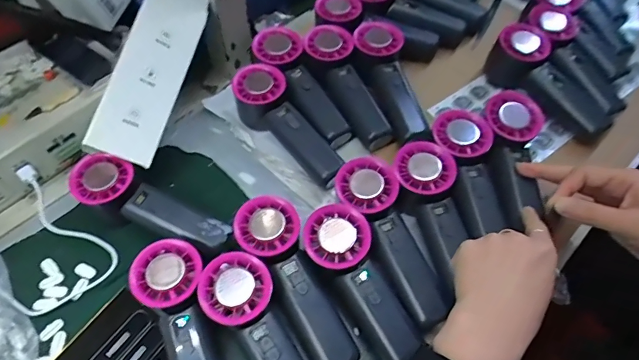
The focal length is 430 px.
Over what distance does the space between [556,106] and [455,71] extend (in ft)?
0.455

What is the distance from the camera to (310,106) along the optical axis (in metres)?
0.479

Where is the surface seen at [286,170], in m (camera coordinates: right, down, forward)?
(-0.035, -0.011, 0.467)

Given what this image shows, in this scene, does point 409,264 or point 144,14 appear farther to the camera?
point 144,14

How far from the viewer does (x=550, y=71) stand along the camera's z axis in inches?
19.99

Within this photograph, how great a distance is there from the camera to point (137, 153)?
405 mm

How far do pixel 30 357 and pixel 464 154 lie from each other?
1.402ft

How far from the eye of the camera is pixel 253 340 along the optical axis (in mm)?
337

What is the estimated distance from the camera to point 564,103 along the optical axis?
0.500 metres

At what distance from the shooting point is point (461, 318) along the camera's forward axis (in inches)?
11.73

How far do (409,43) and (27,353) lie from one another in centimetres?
51.6

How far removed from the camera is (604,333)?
2.289ft

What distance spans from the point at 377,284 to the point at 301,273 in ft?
0.213

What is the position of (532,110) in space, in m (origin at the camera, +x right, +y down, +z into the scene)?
(0.217, -0.070, 0.445)

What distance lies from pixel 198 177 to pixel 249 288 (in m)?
0.166

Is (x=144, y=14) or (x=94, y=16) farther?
(x=94, y=16)

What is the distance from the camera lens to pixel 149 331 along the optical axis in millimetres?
369

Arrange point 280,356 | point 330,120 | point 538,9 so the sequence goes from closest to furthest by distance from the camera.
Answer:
point 280,356 < point 330,120 < point 538,9

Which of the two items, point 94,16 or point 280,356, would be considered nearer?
point 280,356

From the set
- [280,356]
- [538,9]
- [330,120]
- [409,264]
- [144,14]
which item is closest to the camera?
[280,356]

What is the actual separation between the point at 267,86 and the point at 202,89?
0.112m

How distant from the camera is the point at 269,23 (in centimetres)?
60.2

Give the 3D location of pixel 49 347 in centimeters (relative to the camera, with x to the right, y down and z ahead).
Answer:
(-23.2, 14.4, 36.3)
